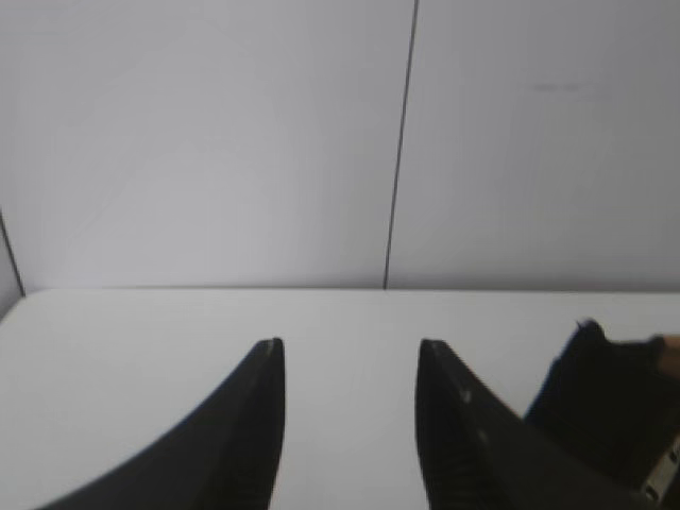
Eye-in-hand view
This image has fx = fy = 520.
### What is the depth separation between the spot at pixel (507, 418) and the spot at pixel (353, 79), the farther of the two?
(A) 429 mm
(B) 939 mm
(C) 2057 mm
(D) 196 mm
(A) 429 mm

### Depth of the spot at pixel (140, 83) from the viewer?
(A) 350 mm
(B) 509 mm
(B) 509 mm

### What distance separates the spot at pixel (10, 214) from the spot at pixel (515, 393)?
(A) 3751 mm
(B) 1040 mm
(C) 1975 mm
(D) 548 mm
(D) 548 mm

### Is the spot at pixel (515, 393) more than 300 mm from where the picture was taken?
(A) Yes
(B) No
(A) Yes

### depth from camera for the spot at pixel (145, 248)
(A) 280 mm
(B) 592 mm
(B) 592 mm

### I want to know how far the spot at pixel (31, 343) is from the camera.
(A) 307 mm
(B) 180 mm
(C) 106 mm
(D) 522 mm
(D) 522 mm

### Camera-to-spot at pixel (10, 214) range?
(A) 168 mm
(B) 308 mm
(C) 565 mm
(D) 91 mm
(C) 565 mm

